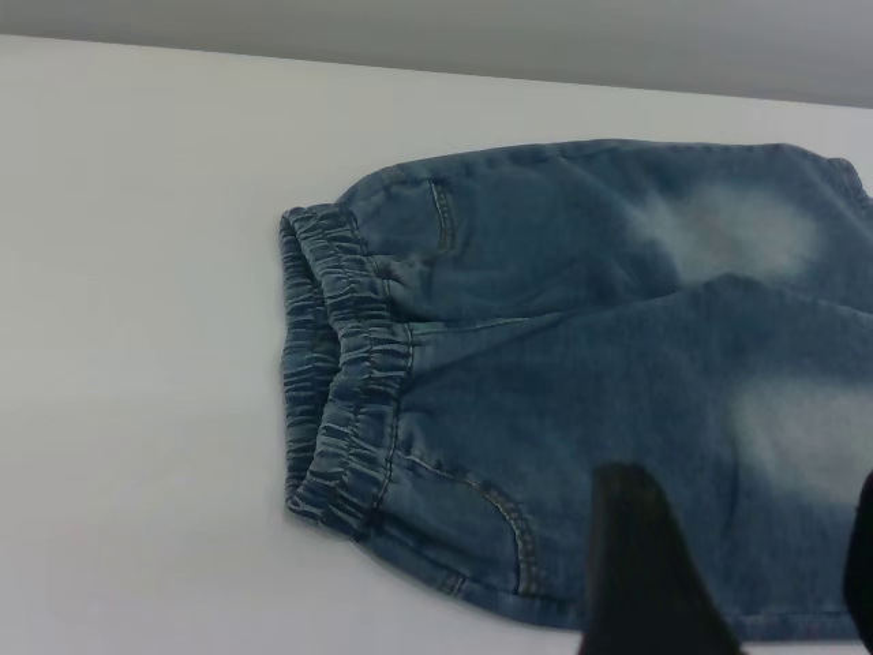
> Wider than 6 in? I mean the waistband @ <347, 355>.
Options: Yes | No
No
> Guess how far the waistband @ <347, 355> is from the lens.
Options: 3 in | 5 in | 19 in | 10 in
19 in
